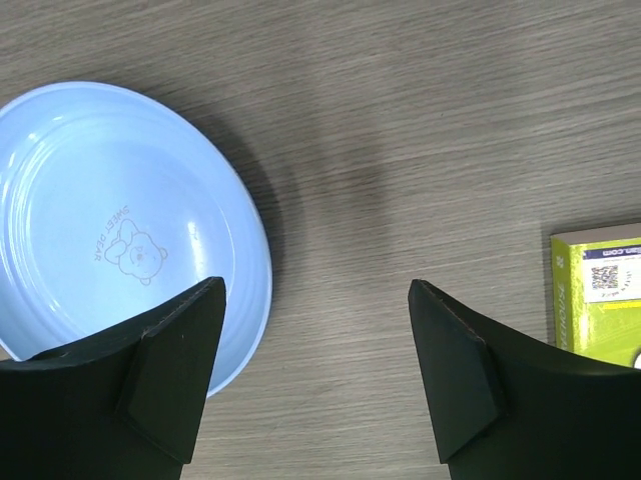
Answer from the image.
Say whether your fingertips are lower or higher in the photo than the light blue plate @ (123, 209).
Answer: Lower.
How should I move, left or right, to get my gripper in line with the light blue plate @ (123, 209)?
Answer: Left.
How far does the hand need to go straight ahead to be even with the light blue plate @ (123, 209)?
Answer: About 84 mm.
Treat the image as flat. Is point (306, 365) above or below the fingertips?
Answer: Below.
